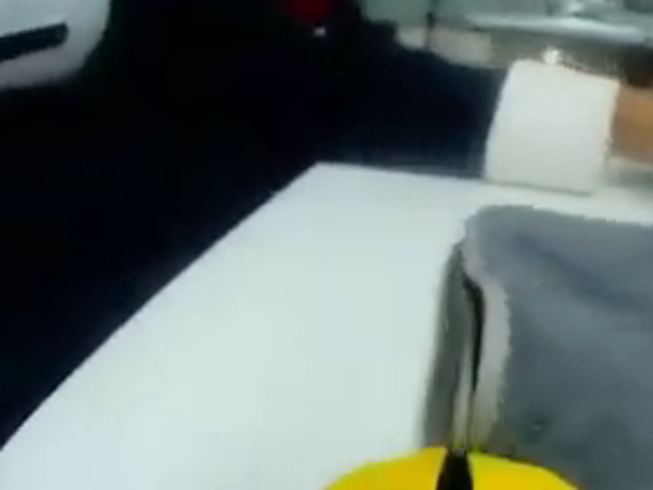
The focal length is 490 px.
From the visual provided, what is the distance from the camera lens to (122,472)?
0.14 meters

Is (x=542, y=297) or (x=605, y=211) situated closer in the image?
(x=542, y=297)

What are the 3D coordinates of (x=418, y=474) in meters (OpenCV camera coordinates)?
(0.017, 0.049, 0.095)

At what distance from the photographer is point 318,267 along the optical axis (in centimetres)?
24.8

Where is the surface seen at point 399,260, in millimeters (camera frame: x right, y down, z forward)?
(38, 8, 252)

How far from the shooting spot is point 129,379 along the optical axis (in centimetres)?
17.5

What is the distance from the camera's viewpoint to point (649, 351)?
5.58 inches

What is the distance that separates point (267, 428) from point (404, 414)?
0.05m

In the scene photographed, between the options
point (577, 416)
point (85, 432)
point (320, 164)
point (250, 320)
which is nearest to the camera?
point (577, 416)

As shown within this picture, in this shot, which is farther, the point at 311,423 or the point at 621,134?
the point at 621,134

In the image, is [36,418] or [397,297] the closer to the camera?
[36,418]

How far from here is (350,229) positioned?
0.933 ft

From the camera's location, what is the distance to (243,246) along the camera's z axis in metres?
0.27

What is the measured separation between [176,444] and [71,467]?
0.127ft

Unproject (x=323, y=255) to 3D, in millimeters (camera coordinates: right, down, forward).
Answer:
(-2, 5, 259)

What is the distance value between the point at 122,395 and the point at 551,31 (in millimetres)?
534

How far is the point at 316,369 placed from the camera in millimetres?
180

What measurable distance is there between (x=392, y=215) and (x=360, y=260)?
0.06 m

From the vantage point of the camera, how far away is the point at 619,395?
0.13 metres

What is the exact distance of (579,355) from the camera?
0.468ft

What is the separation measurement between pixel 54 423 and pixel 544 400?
166 millimetres

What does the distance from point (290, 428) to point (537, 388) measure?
0.08 meters

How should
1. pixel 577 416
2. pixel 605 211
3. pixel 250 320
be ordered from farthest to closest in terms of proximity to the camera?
pixel 605 211, pixel 250 320, pixel 577 416
